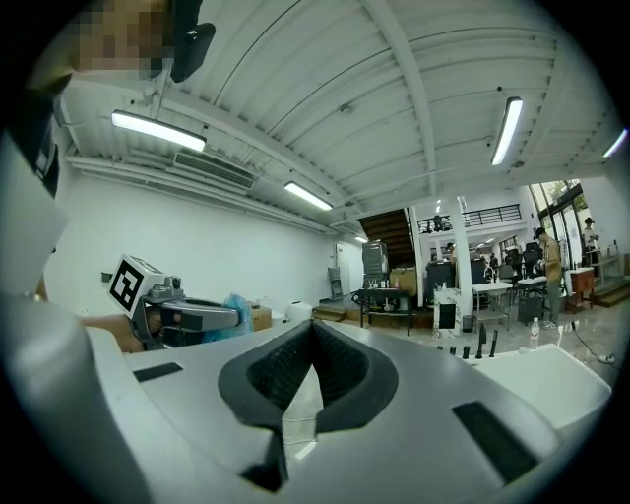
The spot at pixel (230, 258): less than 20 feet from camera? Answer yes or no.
yes
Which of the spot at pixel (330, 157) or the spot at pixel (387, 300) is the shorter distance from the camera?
spot at pixel (330, 157)
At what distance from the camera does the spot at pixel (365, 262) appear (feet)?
12.1
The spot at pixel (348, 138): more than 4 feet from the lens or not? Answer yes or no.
yes
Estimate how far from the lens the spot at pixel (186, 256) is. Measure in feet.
6.9
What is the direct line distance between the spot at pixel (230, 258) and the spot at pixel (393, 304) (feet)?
12.0
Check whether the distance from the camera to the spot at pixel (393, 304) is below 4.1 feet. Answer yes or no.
no
